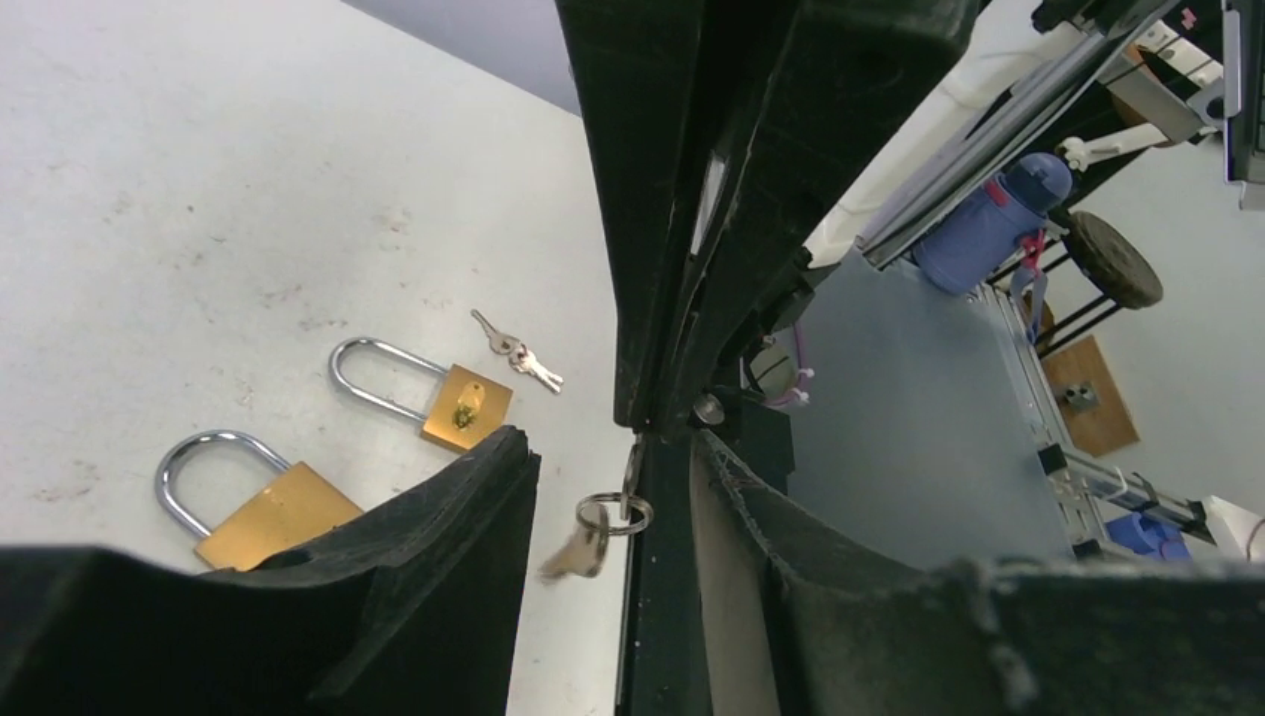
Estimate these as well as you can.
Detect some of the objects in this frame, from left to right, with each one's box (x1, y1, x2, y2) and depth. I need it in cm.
- brass padlock: [155, 430, 362, 571], 34.5 cm
- brass padlock: [330, 337, 513, 452], 42.5 cm
- blue water bottle: [913, 154, 1073, 295], 80.3 cm
- round wooden stool: [988, 212, 1164, 358], 175.2 cm

